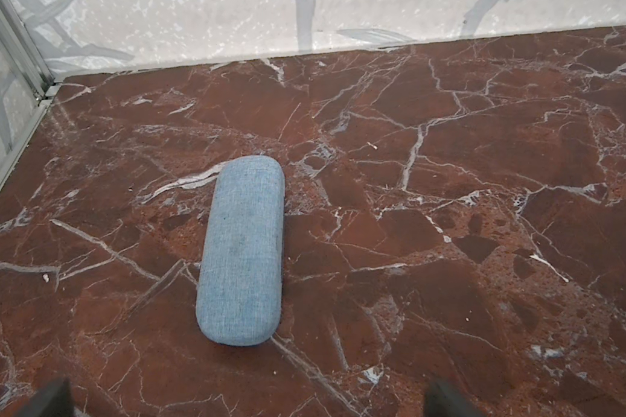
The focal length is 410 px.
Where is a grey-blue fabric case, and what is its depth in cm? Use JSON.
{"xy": [240, 273], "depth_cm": 29.4}
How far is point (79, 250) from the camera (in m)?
0.38
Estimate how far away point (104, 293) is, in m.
0.34
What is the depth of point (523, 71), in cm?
43.6
